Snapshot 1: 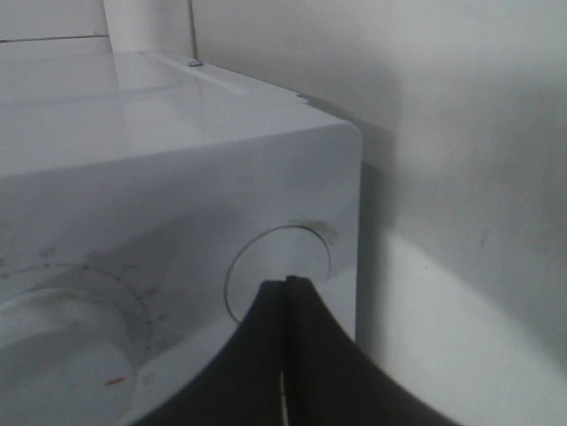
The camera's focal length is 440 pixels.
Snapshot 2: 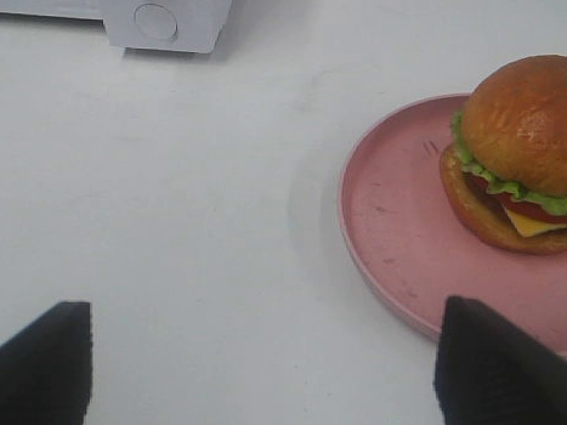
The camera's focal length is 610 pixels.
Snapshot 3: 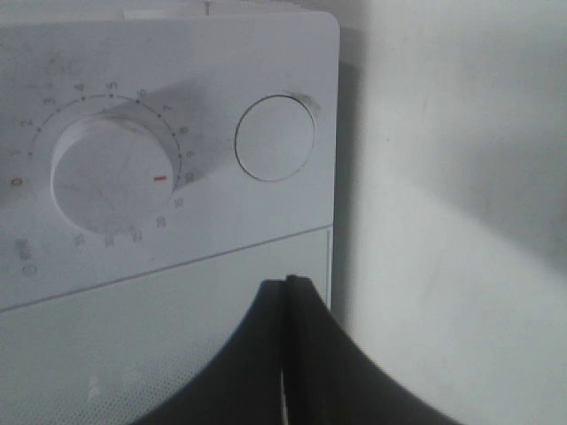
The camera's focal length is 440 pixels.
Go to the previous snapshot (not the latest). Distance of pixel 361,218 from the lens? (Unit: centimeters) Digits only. 42.8
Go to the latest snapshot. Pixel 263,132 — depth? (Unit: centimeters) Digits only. 17.2
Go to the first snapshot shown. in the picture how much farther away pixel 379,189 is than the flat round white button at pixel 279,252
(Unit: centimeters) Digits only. 2.6
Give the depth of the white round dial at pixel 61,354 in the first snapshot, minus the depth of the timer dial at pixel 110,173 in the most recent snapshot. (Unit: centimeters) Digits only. -4.4
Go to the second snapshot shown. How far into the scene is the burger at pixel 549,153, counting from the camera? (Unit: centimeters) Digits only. 34.4
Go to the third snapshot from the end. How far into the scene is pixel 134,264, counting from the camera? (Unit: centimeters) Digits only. 11.1
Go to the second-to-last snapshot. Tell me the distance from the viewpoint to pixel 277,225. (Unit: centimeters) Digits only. 43.0
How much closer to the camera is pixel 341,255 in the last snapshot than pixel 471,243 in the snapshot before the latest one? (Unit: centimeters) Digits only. 17.8
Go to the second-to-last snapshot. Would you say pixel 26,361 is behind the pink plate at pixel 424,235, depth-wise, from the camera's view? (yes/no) no
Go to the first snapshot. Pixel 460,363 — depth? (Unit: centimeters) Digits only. 13.2
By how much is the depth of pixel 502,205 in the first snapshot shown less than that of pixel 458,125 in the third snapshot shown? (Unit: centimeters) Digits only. 3.6
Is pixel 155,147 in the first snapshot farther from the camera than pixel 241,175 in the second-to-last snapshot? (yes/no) no
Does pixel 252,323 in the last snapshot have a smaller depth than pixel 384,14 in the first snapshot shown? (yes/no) yes
